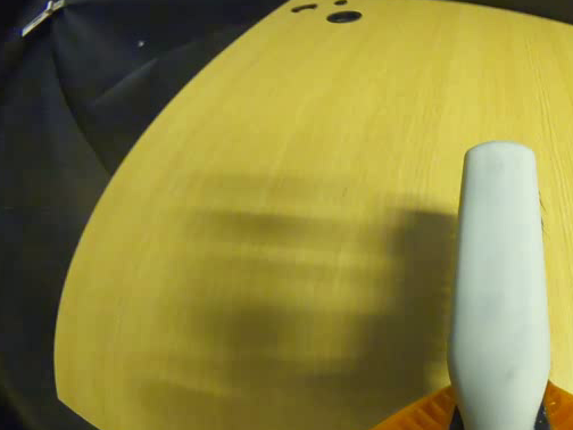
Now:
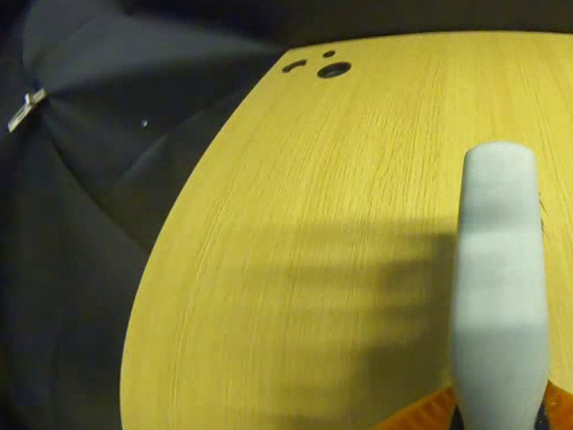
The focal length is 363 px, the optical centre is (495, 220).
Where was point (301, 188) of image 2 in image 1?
[287, 134]
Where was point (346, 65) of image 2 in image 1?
[356, 14]
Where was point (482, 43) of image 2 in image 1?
[493, 22]
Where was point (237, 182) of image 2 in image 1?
[217, 120]
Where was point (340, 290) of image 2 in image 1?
[317, 257]
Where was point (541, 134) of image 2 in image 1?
[543, 119]
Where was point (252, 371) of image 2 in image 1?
[208, 330]
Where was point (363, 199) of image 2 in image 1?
[353, 155]
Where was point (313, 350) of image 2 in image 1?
[280, 313]
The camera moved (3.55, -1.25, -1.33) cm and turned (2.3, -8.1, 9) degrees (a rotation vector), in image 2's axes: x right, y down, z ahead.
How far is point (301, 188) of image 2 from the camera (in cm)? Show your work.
In image 1: (287, 134)
Lens distortion: too large to triangulate
Estimated depth ≈ 32.5 cm
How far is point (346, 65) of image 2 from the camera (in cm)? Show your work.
In image 1: (356, 14)
Lens distortion: too large to triangulate
Estimated depth ≈ 49.6 cm
